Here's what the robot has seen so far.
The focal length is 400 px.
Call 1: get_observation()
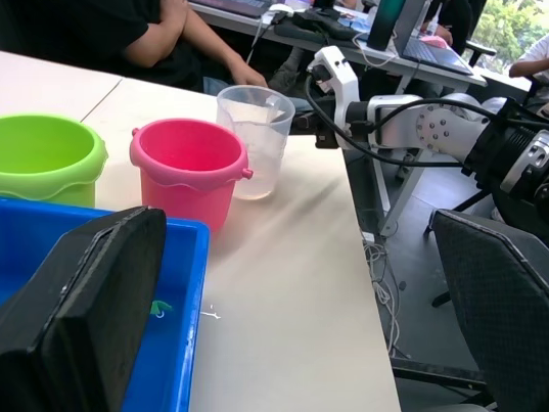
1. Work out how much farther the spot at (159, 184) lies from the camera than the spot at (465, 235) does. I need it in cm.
27
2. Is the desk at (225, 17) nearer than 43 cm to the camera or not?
no
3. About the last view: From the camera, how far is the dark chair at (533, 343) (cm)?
6
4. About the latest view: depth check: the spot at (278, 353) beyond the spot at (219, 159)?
no
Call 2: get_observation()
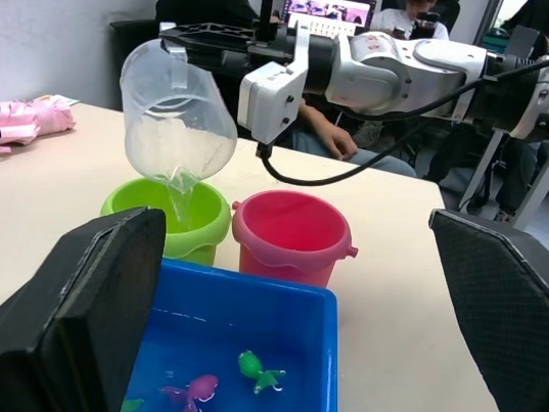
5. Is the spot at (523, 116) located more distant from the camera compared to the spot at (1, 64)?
no
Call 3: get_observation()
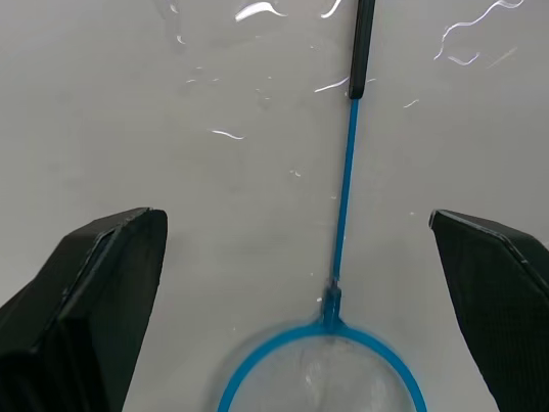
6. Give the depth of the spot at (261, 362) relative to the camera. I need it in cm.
13
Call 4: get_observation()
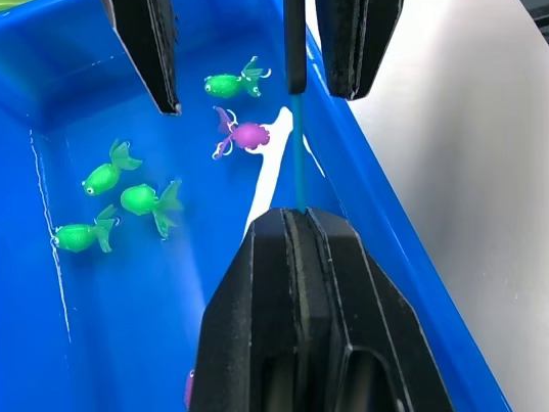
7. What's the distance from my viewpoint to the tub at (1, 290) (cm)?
18
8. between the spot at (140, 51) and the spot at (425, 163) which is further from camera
spot at (425, 163)
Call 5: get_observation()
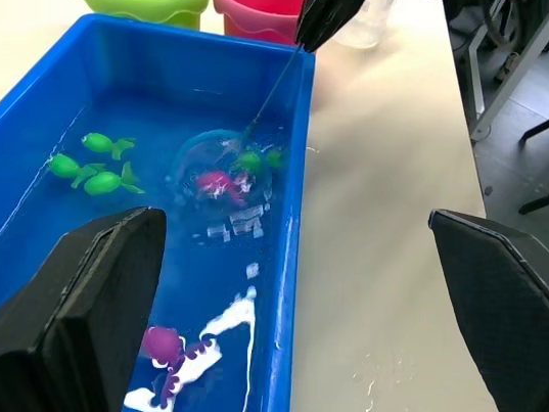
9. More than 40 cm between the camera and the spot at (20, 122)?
no
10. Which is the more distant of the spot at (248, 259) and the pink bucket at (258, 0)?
pink bucket at (258, 0)
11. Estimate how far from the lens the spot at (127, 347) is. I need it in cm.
7
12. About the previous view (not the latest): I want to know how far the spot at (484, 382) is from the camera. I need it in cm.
13
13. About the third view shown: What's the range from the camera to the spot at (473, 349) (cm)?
8
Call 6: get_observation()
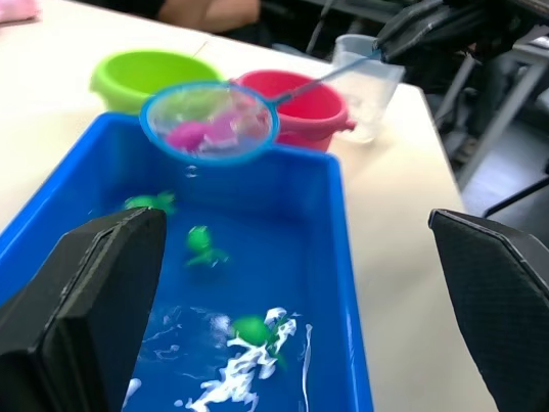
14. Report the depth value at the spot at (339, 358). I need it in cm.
20
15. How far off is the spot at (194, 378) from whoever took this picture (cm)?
23
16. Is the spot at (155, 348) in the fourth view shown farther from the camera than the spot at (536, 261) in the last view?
yes
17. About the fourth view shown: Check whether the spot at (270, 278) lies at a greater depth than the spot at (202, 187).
no
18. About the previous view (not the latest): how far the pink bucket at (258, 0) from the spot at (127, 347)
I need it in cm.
40
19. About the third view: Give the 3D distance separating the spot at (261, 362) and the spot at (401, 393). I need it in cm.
4
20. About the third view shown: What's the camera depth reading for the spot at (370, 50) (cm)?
13
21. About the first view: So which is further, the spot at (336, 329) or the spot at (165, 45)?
spot at (165, 45)
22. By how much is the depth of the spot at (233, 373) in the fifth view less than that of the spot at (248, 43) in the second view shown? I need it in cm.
9
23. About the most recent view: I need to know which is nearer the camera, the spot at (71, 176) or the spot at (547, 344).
spot at (547, 344)
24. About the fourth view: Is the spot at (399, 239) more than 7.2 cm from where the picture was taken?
yes
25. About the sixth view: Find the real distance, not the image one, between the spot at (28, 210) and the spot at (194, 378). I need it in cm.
13
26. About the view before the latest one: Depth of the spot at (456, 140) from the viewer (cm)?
39
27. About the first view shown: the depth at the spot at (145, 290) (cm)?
8
